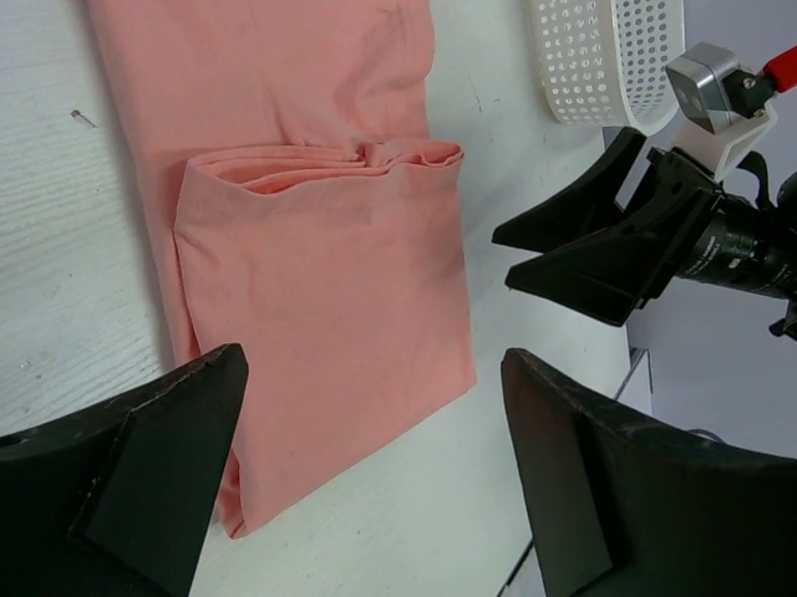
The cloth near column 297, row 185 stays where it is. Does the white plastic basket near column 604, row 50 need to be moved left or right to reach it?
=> left
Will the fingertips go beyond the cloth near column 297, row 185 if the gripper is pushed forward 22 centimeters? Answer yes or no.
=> yes
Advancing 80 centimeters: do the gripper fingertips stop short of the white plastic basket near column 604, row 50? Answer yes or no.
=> no
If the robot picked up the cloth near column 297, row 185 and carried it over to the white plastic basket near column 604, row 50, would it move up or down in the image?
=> up
